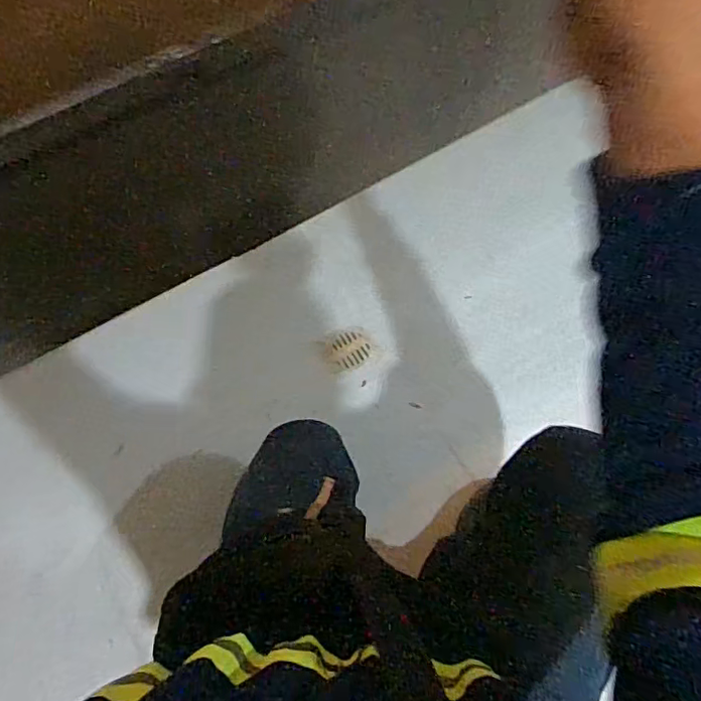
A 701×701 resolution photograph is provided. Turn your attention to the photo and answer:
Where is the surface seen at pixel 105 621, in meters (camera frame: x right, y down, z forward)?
(-0.390, 0.431, 0.897)

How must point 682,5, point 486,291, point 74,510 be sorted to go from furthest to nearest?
point 486,291
point 74,510
point 682,5

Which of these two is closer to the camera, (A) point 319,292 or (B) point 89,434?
(B) point 89,434

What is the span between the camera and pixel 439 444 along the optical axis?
0.988m

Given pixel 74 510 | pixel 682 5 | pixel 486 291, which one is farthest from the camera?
pixel 486 291

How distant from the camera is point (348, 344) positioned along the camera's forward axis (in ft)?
3.415

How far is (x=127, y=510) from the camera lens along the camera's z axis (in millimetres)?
950

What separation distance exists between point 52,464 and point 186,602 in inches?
22.51

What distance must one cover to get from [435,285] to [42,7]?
32.69 inches

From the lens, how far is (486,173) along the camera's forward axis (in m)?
1.032

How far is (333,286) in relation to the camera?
106.8 cm

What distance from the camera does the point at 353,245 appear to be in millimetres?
1085

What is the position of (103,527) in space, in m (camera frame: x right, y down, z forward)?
(-0.411, 0.294, 0.939)

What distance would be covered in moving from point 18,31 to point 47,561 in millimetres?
837

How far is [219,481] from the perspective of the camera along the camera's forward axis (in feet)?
3.214

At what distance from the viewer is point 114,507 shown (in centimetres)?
94.7

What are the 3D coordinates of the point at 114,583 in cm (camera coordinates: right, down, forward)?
(-38.4, 37.9, 91.7)

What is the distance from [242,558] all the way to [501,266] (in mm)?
726

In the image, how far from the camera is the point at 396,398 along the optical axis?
1016 mm

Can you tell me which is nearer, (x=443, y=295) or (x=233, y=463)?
(x=233, y=463)

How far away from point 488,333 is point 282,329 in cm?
38.0

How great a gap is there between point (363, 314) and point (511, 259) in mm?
287

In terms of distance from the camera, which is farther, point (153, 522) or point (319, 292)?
point (319, 292)
